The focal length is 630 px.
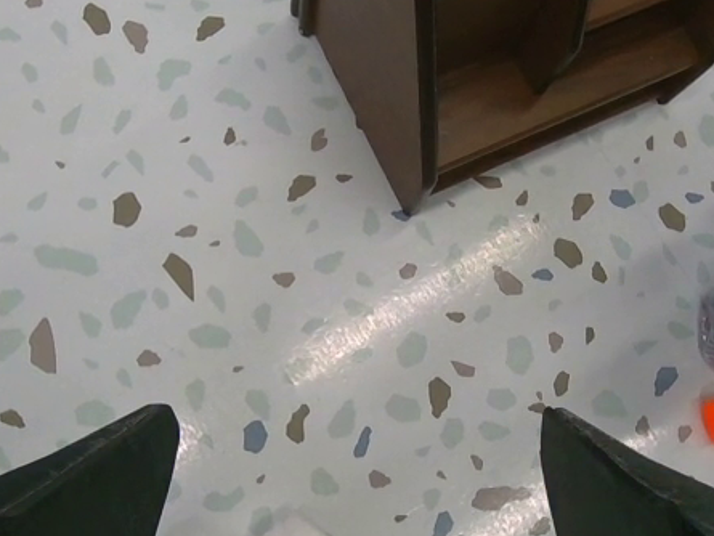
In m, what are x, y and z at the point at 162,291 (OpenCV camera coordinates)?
(-0.099, 0.012, 0.324)

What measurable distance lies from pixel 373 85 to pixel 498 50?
0.067 metres

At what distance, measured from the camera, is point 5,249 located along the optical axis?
0.323 m

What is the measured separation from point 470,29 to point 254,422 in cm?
21.1

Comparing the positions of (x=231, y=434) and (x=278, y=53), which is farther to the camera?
(x=278, y=53)

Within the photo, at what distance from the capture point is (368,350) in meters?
0.325

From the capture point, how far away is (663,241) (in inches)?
14.06

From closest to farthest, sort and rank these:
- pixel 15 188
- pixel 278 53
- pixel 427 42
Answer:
pixel 427 42
pixel 15 188
pixel 278 53

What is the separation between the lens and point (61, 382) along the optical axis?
0.307 meters

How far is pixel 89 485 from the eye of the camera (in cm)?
10.3

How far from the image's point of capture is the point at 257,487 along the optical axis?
30.2 centimetres

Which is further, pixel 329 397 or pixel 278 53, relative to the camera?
pixel 278 53

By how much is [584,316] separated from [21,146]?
31.4 cm

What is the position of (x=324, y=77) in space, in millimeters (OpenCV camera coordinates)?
(-18, -107, 365)

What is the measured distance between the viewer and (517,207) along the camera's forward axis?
0.354m

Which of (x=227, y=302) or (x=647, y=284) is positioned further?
(x=647, y=284)

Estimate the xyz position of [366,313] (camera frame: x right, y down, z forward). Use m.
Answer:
(0.005, 0.024, 0.330)

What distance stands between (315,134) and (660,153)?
0.207 meters

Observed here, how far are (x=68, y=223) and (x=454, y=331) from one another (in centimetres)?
20.8

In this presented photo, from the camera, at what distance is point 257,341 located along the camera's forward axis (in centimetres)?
32.1

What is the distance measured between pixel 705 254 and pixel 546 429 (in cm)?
27.6

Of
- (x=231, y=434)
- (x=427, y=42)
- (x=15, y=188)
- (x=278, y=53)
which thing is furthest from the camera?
(x=278, y=53)

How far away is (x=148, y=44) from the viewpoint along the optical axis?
36.0cm
